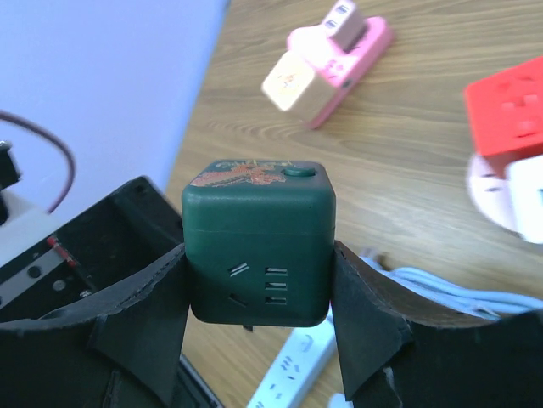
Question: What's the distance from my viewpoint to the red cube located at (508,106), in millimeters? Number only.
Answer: 224

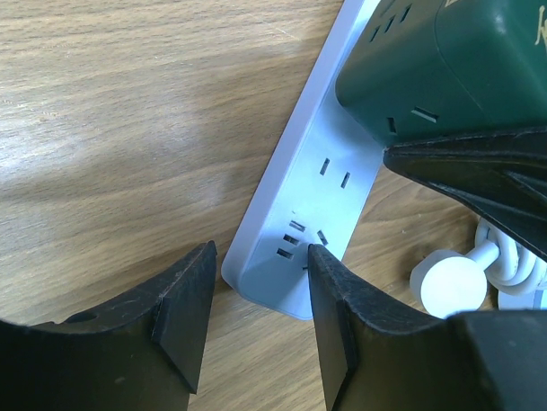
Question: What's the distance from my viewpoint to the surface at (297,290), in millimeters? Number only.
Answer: 152

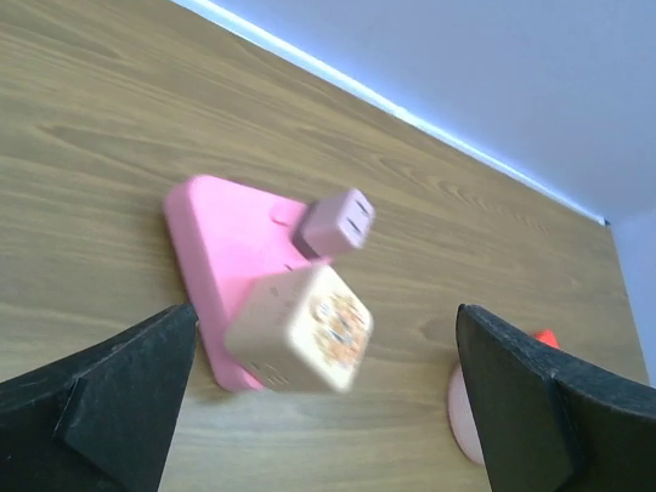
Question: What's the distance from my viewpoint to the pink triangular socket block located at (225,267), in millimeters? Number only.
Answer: 285

